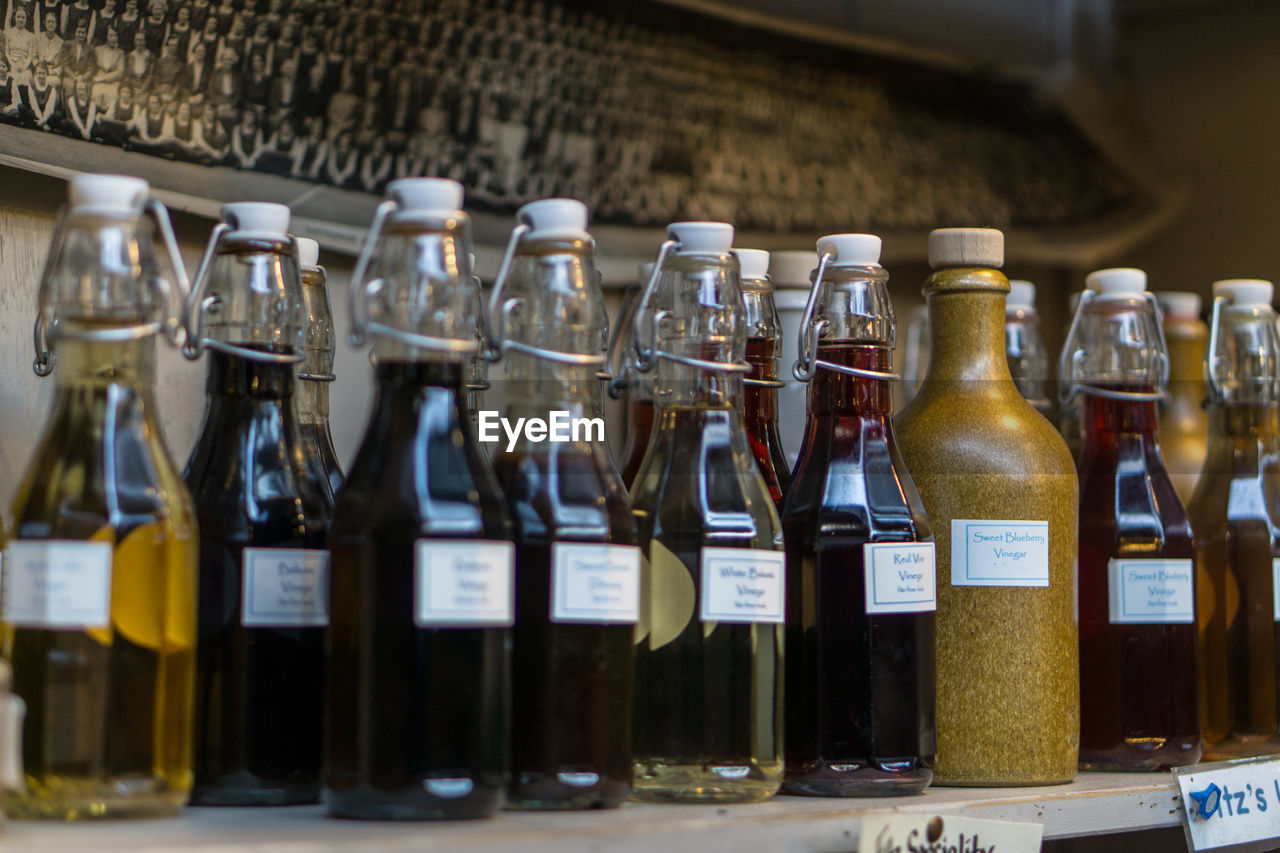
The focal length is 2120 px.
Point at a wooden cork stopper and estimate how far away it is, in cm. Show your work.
Position in the image: (967, 247)
Edge pixels: (929, 247), (1004, 247)
Apparent size = 1004 - 929 = 75 px
Physical size: about 3.7 cm
Depth = focal length * physical size / apparent size = 2120 * 3.7 / 75 = 104.6 cm
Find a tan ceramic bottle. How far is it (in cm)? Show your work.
Position in the image: (992, 536)
Edge pixels: (961, 228), (1019, 781)
Apparent size = sqrt((1019 - 961)^2 + (781 - 228)^2) = 556 px
Physical size: about 26.5 cm
Depth = focal length * physical size / apparent size = 2120 * 26.5 / 556 = 101.0 cm
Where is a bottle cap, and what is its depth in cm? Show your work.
Position in the image: (426, 196)
Edge pixels: (387, 192), (461, 199)
Apparent size = sqrt((461 - 387)^2 + (199 - 192)^2) = 74 px
Physical size: about 3.0 cm
Depth = focal length * physical size / apparent size = 2120 * 3.0 / 74 = 85.9 cm
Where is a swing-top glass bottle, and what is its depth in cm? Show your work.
Position in the image: (703, 541)
Edge pixels: (693, 223), (713, 797)
Apparent size = sqrt((713 - 693)^2 + (797 - 223)^2) = 574 px
Physical size: about 24.8 cm
Depth = focal length * physical size / apparent size = 2120 * 24.8 / 574 = 91.6 cm
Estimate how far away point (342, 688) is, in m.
0.834
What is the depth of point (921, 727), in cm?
95.6
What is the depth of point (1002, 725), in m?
0.999
